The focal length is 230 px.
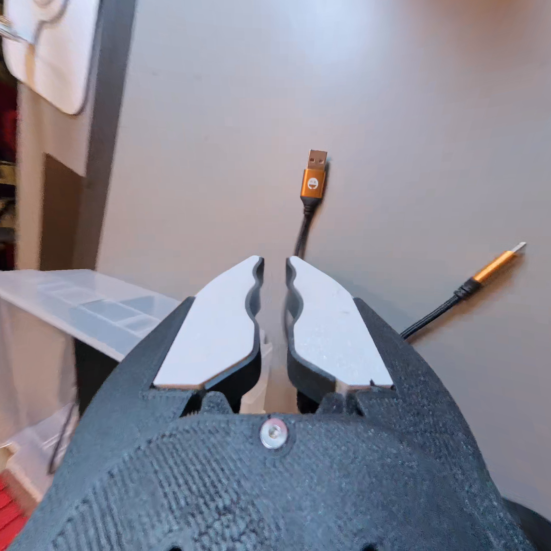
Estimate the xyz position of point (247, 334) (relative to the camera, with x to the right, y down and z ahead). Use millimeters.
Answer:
(-9, 20, 79)

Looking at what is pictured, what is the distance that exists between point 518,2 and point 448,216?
0.333ft

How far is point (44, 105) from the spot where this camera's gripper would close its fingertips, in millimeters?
372

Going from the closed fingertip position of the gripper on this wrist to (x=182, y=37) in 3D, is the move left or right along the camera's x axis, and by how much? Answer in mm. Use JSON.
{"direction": "left", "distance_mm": 76}

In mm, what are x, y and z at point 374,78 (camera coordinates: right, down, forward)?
(60, -120, 141)

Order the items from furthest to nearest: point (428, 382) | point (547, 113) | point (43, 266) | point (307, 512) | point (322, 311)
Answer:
point (43, 266) > point (547, 113) > point (322, 311) > point (428, 382) > point (307, 512)

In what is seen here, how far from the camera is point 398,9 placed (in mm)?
131

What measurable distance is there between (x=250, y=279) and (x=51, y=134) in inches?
14.52

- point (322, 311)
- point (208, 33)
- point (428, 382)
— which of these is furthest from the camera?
point (208, 33)

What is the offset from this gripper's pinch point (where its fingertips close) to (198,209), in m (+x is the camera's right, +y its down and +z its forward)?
(-0.071, -0.052, 0.069)

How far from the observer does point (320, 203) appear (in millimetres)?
167

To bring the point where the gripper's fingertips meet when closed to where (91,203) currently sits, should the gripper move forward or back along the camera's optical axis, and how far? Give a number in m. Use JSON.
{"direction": "forward", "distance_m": 0.134}

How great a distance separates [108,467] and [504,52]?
221 millimetres

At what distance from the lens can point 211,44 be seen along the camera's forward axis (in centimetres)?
18.1

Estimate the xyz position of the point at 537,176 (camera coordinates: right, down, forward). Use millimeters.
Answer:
(135, -51, 119)

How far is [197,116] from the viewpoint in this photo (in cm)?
19.7

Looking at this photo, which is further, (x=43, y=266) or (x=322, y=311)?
(x=43, y=266)

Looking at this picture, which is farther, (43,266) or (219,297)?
(43,266)

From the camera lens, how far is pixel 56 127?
281 millimetres

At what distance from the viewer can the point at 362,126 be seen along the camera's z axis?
148 millimetres

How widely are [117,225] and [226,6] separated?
223 mm

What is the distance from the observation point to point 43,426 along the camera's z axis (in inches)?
11.32

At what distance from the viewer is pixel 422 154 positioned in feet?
0.450

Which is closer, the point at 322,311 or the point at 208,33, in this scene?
the point at 322,311

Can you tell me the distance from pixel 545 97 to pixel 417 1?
0.084 metres

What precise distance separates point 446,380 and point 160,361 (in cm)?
17.3

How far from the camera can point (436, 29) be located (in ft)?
0.412
